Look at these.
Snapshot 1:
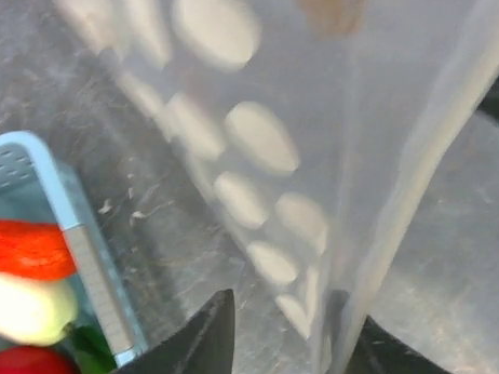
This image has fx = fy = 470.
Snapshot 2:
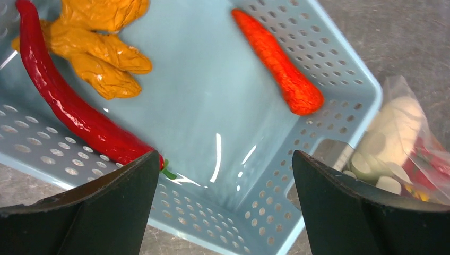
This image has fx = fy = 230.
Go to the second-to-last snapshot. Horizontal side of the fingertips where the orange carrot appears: left
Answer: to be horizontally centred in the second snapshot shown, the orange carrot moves left.
